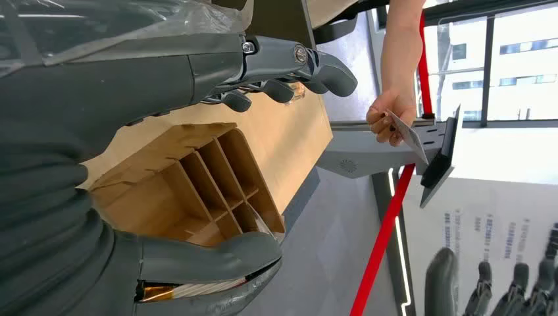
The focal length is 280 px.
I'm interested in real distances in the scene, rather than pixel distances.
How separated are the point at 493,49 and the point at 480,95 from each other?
496mm

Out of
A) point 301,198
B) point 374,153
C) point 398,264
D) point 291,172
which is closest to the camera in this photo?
point 291,172

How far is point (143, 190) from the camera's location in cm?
30.8

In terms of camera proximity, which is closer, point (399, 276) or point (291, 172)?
point (291, 172)

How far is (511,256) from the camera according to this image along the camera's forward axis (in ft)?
9.136

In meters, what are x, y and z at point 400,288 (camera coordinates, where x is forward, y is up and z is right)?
(3.566, -1.626, 1.515)

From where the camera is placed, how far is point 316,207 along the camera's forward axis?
200.3cm

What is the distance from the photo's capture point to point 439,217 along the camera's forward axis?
9.555ft

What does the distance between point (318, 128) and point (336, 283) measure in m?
1.993

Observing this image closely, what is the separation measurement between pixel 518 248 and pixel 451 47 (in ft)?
7.066

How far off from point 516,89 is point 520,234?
1478 mm

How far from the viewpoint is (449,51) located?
10.096 ft

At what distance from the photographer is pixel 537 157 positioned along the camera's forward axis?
2.594 meters

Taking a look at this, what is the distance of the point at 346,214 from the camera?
245.9 cm

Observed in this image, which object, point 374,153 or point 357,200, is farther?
point 357,200

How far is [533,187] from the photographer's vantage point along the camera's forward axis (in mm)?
2388

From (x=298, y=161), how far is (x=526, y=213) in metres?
2.906

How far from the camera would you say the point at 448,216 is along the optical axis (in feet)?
9.388

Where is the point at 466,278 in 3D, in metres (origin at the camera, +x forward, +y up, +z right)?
(3.143, -1.328, 2.078)

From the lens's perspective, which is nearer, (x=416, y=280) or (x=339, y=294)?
(x=339, y=294)

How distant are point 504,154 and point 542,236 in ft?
2.606

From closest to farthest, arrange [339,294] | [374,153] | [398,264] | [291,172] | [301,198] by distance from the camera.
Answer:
1. [291,172]
2. [374,153]
3. [301,198]
4. [339,294]
5. [398,264]

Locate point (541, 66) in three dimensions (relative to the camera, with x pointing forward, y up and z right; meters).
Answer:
(2.768, 0.922, 2.574)
